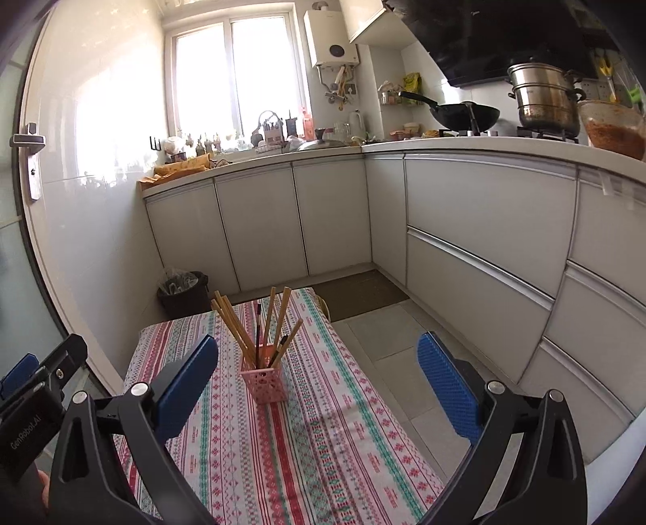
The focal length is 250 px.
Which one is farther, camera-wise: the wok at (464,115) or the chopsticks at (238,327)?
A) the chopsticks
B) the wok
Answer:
B
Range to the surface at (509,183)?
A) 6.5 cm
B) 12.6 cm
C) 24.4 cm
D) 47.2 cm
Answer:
D
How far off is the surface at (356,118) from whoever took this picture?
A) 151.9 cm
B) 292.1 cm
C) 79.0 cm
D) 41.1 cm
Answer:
A
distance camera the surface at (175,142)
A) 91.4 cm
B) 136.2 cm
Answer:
B
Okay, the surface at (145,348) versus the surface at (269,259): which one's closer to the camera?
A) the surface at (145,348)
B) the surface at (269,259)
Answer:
A
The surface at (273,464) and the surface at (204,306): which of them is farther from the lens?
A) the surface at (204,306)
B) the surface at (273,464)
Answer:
A
